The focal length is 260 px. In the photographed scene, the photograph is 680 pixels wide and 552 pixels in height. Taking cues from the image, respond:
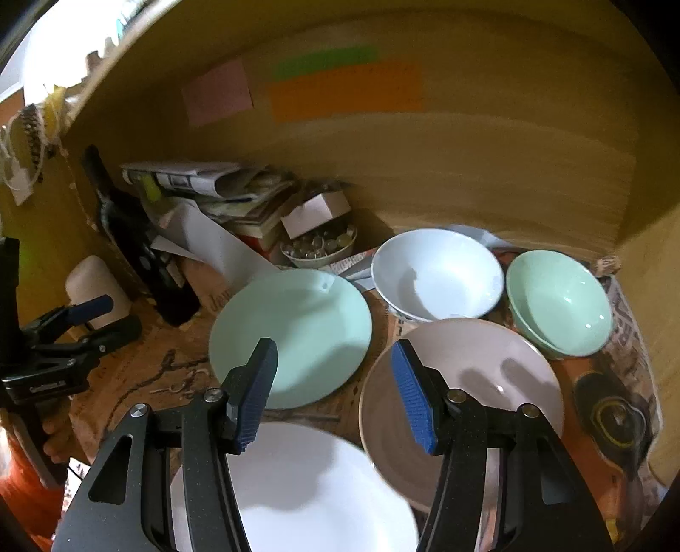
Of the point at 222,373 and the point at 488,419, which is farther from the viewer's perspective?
the point at 222,373

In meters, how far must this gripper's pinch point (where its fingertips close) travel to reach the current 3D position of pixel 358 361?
0.117

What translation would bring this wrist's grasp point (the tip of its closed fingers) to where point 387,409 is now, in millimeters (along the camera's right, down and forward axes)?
(40, 60, 48)

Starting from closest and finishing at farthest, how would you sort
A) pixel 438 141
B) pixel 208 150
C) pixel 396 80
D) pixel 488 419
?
pixel 488 419, pixel 396 80, pixel 438 141, pixel 208 150

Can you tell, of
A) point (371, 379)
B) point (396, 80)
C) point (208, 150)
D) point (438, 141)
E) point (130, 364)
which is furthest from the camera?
point (208, 150)

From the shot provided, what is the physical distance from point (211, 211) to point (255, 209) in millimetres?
60

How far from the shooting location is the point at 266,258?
0.355 meters

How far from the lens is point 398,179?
12.66 inches

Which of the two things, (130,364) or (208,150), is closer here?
(130,364)

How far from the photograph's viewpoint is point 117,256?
25.7 cm

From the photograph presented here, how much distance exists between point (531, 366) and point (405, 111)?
0.974 feet

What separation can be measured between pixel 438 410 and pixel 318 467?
14.8 cm

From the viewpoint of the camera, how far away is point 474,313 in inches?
9.40

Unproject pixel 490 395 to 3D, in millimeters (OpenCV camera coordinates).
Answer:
(139, 101, 184)

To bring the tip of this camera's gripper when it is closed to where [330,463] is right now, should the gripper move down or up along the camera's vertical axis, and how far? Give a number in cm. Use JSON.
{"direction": "down", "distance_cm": 9.9}

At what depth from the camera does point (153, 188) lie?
28.8 cm

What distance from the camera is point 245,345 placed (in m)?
0.288

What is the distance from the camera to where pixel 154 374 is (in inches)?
10.65

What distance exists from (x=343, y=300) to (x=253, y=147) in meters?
0.275

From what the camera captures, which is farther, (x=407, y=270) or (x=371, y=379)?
(x=407, y=270)

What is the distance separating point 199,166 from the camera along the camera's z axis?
0.919 feet

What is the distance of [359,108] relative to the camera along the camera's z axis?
0.272 m

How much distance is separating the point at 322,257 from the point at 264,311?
9.9 cm

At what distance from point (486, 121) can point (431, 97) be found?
0.070 m

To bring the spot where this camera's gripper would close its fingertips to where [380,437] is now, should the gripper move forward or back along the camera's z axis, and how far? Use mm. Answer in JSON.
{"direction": "forward", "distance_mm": 25}

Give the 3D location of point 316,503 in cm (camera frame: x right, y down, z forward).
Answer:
(-1.2, 17.5, 15.1)

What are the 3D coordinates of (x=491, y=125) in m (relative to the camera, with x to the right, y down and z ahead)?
(0.183, -0.180, 0.223)
